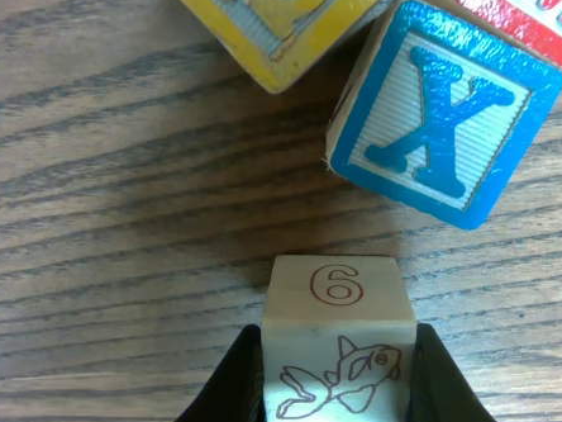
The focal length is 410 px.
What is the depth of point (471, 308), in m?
0.113
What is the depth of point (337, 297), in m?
0.089
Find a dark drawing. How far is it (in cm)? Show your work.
Position in the image: (367, 366)
Endpoints: (282, 381), (399, 370)
Size in the image = sqrt((399 - 282)**2 + (381 - 370)**2) = 118 px
True size ~ 2.4 cm
Depth = focal length * true size / size in the image = 410 * 2.4 / 118 = 8.3 cm
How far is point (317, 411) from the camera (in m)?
0.086
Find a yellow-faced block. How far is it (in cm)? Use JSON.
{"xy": [276, 17], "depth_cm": 6.2}
